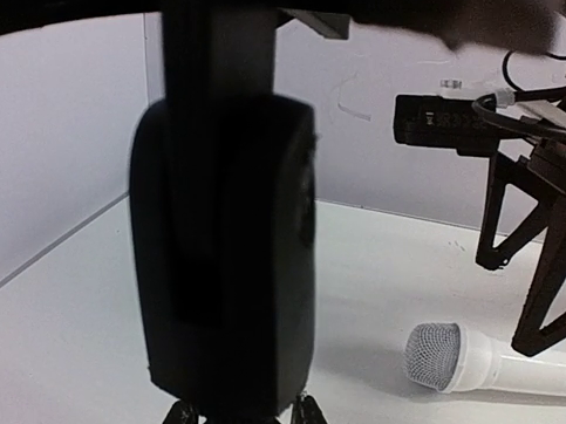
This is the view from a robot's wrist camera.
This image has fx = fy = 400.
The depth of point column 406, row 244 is 0.426 m.
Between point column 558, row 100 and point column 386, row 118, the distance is 0.322 m.
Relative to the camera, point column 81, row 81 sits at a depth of 0.422 m.
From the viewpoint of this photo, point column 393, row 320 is 0.318 m away.
